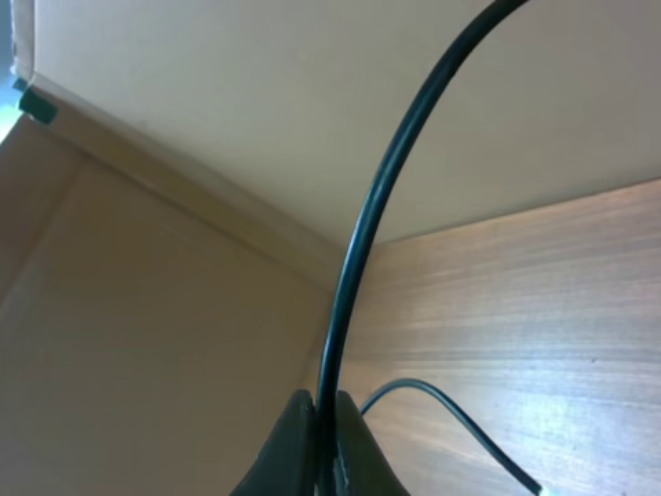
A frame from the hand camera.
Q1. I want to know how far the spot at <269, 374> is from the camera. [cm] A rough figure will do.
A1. Roughly 99 cm from the viewpoint.

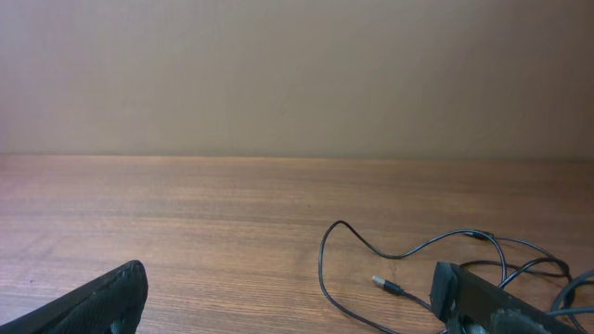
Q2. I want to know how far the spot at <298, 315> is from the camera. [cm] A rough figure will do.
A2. Roughly 29 cm from the viewpoint.

